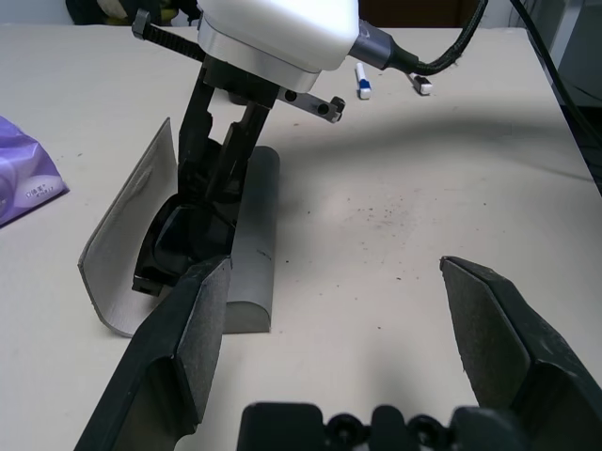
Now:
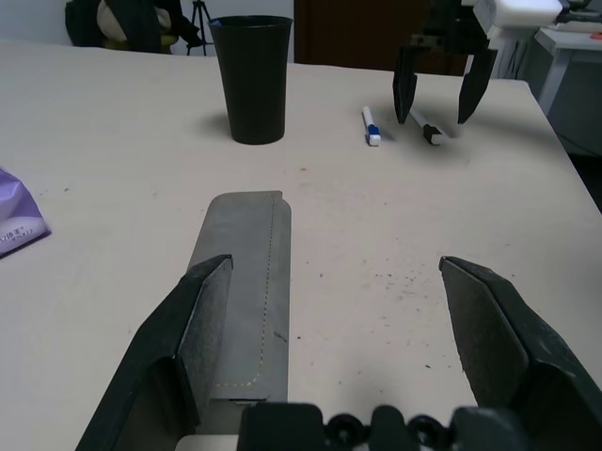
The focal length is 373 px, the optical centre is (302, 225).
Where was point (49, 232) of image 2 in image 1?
[67, 190]
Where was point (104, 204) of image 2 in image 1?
[114, 165]
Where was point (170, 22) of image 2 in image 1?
out of view
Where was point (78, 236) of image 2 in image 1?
[93, 192]
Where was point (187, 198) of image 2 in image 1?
hidden
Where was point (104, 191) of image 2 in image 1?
[113, 153]
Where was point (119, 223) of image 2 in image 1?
hidden
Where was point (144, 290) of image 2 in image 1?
hidden
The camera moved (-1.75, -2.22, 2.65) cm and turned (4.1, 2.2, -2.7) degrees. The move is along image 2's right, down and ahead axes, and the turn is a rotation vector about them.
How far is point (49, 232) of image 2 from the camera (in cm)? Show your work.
In image 1: (67, 190)
Lens distortion: small
With the camera's turn undone = (67, 190) rotated by (-4.1, -2.2, 2.7) degrees = (49, 205)
Shift in y = 205 − 232 = -27 px
Pixels from centre = 205 − 225 = -20 px
Depth = (focal length × move down − pixels from centre × move ahead) / shift = (373 × (-2.22) − (-20) × 2.65) / (-27) = (-828.06 − (-53)) / (-27) = -775.06 / (-27) = 28.7 cm
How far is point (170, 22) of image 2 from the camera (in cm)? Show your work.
In image 1: out of view, so can't triangulate
Depth by eye ≈ 222.0 cm
